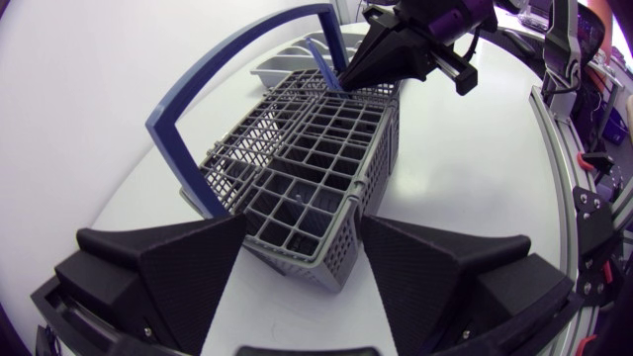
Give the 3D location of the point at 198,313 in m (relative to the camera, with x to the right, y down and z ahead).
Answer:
(-0.036, 0.051, 0.055)

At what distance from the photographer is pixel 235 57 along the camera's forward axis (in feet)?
2.404

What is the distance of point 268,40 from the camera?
0.840 metres

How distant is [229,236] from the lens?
87 millimetres

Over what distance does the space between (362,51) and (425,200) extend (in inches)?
7.24

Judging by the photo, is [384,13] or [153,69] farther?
[153,69]

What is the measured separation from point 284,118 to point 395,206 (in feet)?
0.534

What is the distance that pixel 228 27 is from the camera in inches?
26.09

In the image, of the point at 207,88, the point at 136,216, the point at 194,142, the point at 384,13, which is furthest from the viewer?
the point at 207,88

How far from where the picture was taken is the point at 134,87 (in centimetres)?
45.3

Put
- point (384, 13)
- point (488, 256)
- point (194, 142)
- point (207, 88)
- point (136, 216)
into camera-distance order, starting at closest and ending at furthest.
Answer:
point (488, 256), point (384, 13), point (136, 216), point (194, 142), point (207, 88)

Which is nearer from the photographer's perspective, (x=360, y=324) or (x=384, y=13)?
(x=360, y=324)

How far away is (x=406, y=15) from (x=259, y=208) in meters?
0.213

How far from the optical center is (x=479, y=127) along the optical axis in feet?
0.952

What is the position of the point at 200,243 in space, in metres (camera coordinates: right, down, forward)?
(-0.035, 0.027, 0.064)

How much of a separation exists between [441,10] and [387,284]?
213 mm

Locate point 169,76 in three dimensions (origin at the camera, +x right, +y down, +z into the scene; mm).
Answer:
(-406, -250, 539)

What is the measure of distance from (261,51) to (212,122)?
0.475 metres

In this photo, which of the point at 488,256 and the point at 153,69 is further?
the point at 153,69

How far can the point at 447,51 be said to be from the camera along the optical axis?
0.143m

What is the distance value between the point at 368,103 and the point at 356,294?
0.613 feet

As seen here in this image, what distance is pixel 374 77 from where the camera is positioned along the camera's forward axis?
0.634 feet

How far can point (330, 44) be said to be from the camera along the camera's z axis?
0.224 m
